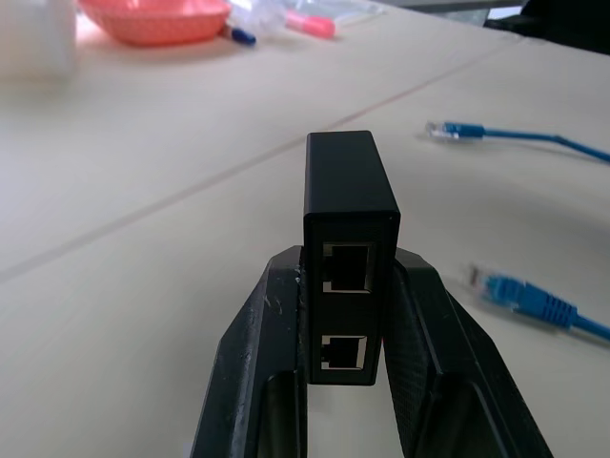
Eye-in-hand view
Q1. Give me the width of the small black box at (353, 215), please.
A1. 1.9 cm

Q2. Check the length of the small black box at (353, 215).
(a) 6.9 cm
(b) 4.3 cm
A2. (a) 6.9 cm

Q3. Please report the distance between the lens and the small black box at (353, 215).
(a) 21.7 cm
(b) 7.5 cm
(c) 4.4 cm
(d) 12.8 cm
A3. (b) 7.5 cm

